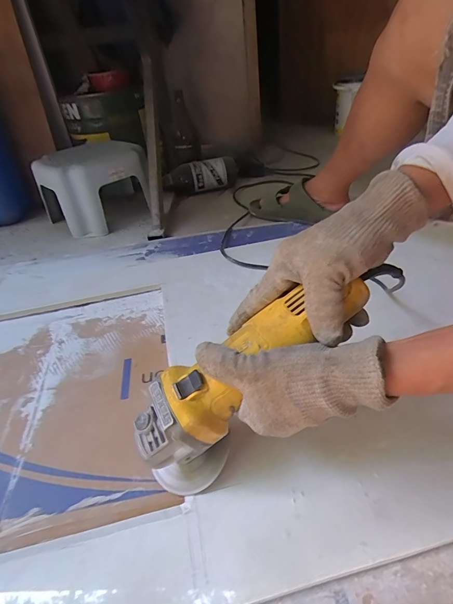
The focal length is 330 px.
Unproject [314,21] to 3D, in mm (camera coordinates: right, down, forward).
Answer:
(391, -1247, 1479)

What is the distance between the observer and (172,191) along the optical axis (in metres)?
1.032

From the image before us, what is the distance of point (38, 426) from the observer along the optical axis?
434mm

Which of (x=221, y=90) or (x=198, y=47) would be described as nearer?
(x=198, y=47)

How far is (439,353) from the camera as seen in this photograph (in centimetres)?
23.1

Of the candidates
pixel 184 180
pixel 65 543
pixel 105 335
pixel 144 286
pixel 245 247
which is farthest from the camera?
pixel 184 180

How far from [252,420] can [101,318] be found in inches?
15.84

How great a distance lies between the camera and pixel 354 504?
0.322 meters

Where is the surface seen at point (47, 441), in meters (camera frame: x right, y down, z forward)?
(-0.224, 0.174, 0.416)

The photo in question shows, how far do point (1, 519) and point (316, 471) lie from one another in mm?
333

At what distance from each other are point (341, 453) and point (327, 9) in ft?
6.085

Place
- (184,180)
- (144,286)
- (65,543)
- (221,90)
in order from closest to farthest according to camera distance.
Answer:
(65,543) → (144,286) → (184,180) → (221,90)

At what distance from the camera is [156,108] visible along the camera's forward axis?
894mm

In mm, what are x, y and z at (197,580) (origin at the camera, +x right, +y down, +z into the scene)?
(-25, 238, 285)

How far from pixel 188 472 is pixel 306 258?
0.252 metres

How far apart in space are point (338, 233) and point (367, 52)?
1.491 metres

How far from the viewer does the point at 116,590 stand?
286 millimetres

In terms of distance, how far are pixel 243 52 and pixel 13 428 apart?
4.332ft

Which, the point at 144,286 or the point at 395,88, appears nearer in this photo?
the point at 395,88

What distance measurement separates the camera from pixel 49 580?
29.2cm

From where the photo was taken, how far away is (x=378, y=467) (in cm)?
34.8

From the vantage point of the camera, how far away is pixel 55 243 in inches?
34.59

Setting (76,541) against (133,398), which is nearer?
(76,541)
